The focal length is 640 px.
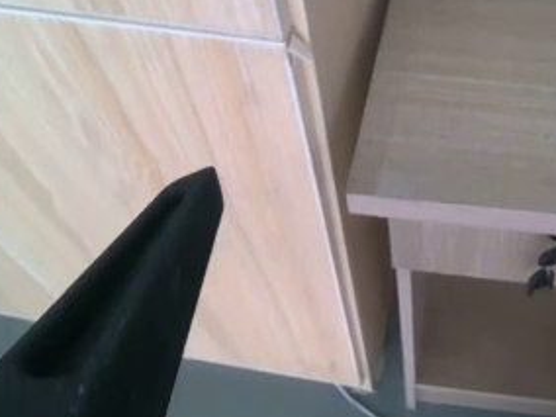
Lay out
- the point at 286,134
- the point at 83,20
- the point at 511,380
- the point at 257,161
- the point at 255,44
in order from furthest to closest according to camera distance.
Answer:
1. the point at 511,380
2. the point at 257,161
3. the point at 286,134
4. the point at 83,20
5. the point at 255,44

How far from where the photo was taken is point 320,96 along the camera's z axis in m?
0.51

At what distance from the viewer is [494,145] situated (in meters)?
0.50

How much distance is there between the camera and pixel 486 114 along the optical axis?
1.716ft

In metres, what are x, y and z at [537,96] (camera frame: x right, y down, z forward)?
(0.220, -0.095, 0.526)

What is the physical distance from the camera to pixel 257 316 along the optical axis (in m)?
0.89

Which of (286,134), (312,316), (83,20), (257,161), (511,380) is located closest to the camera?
(83,20)

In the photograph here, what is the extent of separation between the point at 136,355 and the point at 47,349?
0.01 meters

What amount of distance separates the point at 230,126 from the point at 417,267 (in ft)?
0.71

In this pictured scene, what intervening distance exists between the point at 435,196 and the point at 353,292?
0.30 metres

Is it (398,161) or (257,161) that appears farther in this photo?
(257,161)

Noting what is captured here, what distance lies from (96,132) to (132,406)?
0.53m

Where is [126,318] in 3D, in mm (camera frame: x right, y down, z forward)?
(-21, 16, 98)

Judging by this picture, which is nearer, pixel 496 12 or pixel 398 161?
pixel 398 161

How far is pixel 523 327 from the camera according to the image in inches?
39.93

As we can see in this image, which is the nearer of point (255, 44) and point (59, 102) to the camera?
point (255, 44)

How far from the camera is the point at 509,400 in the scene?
0.98 meters

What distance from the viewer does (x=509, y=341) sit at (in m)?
1.01

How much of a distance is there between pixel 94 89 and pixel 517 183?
0.34m

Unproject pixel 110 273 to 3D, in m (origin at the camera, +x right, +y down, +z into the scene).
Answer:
(-0.025, 0.010, 0.107)

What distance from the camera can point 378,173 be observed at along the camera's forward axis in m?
0.51

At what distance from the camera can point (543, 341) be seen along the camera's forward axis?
99.6 centimetres

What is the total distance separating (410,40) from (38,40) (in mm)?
300
